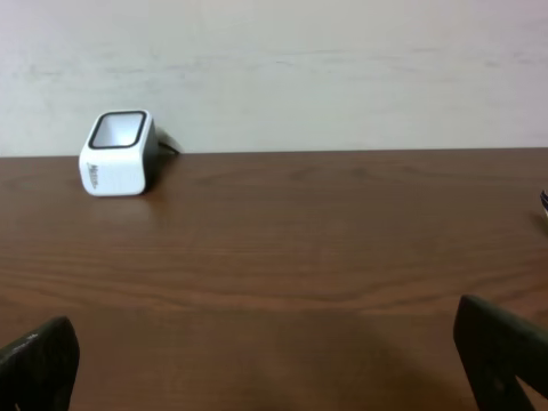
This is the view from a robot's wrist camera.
From the lens, pixel [452, 93] is about 0.536 metres away.
As far as I can tell, pixel [462, 94] is 0.537 metres from the camera.
A straight line from pixel [241, 81] to pixel [452, 93] would be 0.302 metres long.
Seen from the camera, pixel [477, 222] lies at a depth of 0.431 metres.
From the lens, pixel [391, 376] is about 0.270 metres away.
In camera coordinates, pixel [341, 227] has a depth of 0.424 metres.
